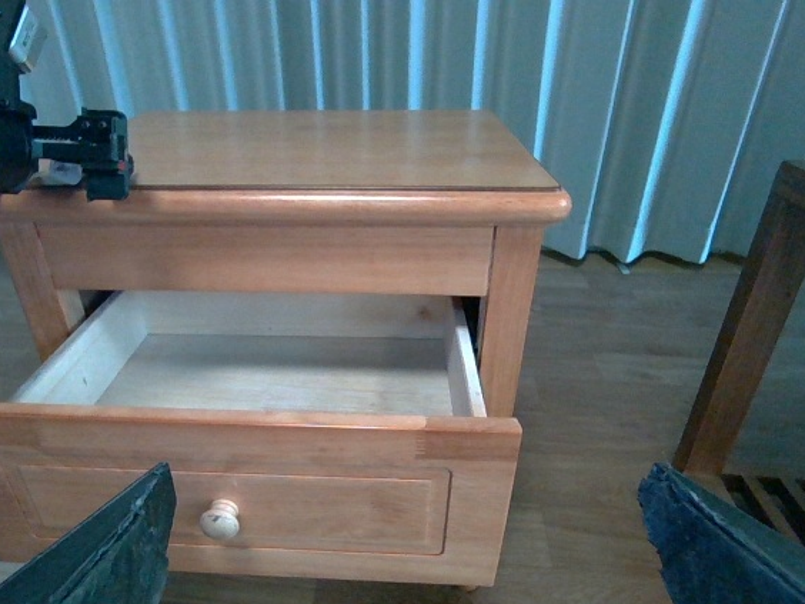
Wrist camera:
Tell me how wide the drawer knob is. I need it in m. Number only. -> 0.023
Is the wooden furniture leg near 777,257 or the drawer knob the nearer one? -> drawer knob
